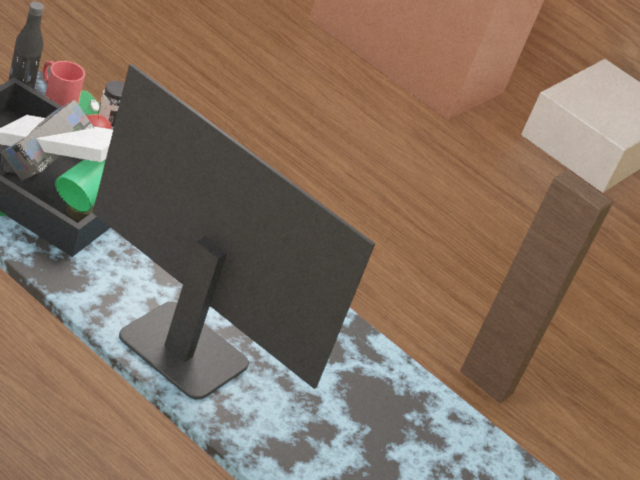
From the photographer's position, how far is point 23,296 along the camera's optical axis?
13.873 feet

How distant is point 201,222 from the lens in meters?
2.770

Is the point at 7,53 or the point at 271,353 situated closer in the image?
the point at 271,353

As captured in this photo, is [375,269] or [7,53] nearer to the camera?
[375,269]

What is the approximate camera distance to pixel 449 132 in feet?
17.958

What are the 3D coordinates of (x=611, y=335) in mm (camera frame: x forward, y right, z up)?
(4848, 929, -304)

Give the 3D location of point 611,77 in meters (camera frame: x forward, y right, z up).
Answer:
(5.699, 1.092, 0.609)

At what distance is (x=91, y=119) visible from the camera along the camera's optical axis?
10.859 ft

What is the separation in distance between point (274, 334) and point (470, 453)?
1.592ft

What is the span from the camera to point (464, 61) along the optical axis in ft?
17.669

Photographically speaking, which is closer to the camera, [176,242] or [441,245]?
[176,242]

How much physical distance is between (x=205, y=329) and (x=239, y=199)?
1.308 ft

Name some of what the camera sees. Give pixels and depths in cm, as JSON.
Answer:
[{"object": "box", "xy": [31, 150], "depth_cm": 307.0}, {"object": "bottle", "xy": [28, 48], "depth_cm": 331.1}]

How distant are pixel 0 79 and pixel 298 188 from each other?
2599 mm

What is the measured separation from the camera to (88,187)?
10.073ft

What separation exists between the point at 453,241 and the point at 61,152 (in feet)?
7.030

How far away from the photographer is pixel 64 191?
10.272 feet

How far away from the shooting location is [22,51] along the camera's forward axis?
10.886 feet
